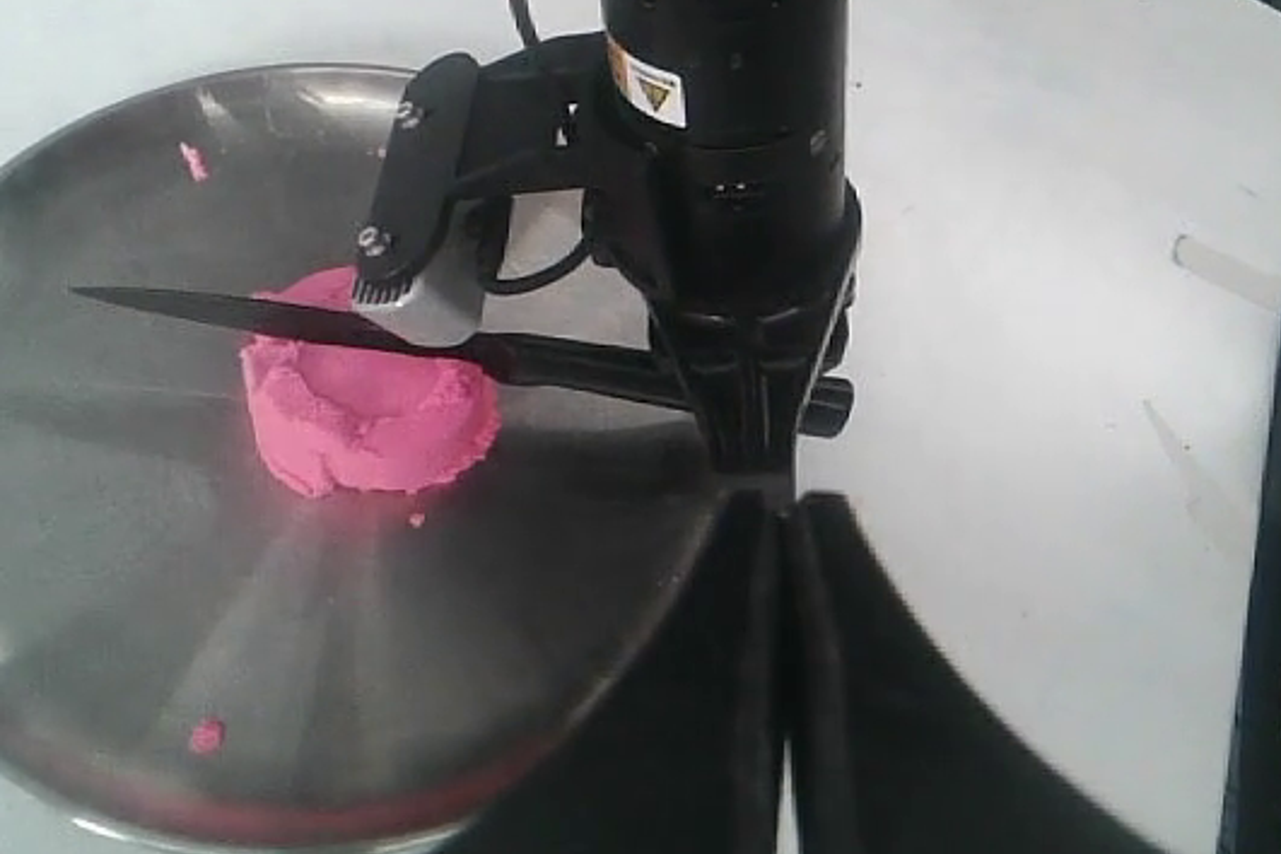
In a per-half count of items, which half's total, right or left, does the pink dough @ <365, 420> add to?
Left
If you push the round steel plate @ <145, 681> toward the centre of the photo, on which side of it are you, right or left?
Left
